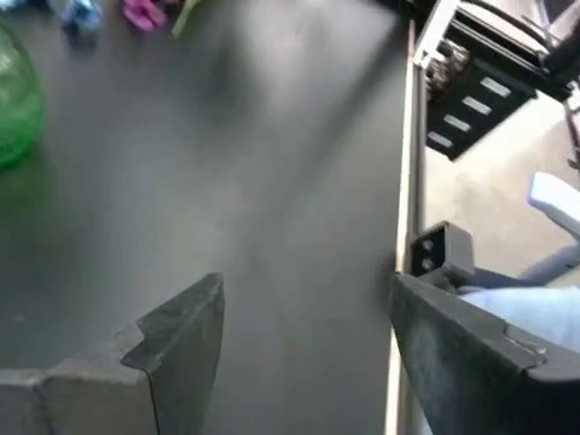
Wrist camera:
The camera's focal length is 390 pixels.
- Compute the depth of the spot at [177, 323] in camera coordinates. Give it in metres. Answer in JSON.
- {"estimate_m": 0.07}
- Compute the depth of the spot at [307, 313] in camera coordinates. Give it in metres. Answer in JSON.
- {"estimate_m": 0.29}
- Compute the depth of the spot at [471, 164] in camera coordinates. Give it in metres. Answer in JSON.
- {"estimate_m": 1.98}
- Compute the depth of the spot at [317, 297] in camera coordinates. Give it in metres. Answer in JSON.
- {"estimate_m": 0.30}
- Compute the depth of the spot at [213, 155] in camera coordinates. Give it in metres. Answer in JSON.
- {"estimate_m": 0.32}
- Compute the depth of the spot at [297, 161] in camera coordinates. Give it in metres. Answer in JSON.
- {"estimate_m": 0.35}
